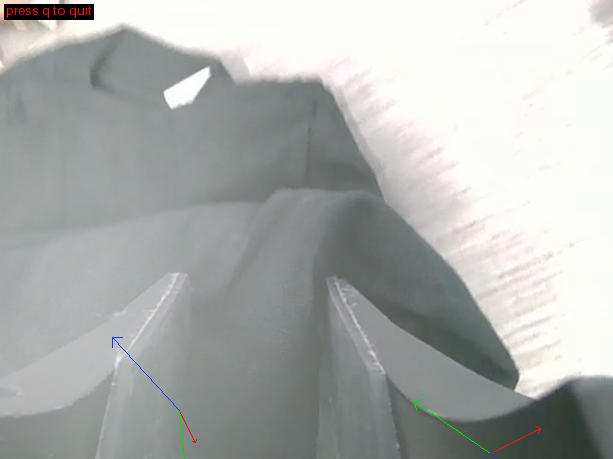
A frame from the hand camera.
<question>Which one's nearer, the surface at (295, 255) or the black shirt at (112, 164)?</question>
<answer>The surface at (295, 255)</answer>
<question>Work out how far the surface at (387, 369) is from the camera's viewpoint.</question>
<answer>9.0 cm</answer>
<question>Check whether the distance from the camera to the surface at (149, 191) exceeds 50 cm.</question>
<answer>Nope</answer>
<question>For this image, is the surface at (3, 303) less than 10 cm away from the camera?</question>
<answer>Nope</answer>
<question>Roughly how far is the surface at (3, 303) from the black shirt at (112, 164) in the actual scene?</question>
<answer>6.5 cm</answer>
